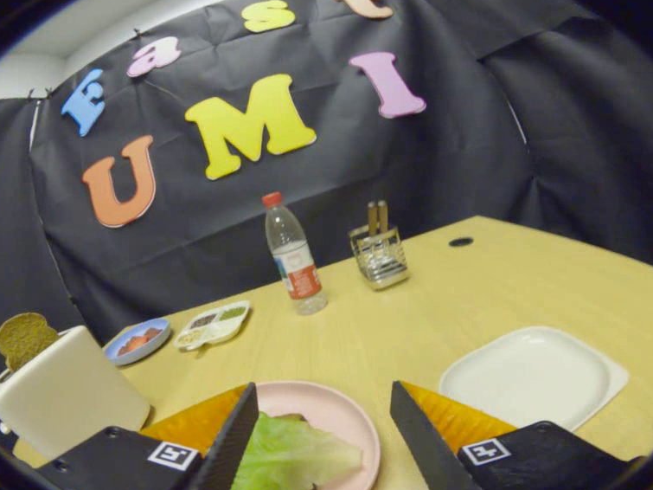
Going straight from the lettuce leaf at (x=284, y=461) to the pink plate at (x=350, y=433) covers 58 mm.
The z-distance from the camera to the spot at pixel (x=516, y=284) is 326 mm.
The camera is separated from the lettuce leaf at (x=284, y=461) by 139 mm.
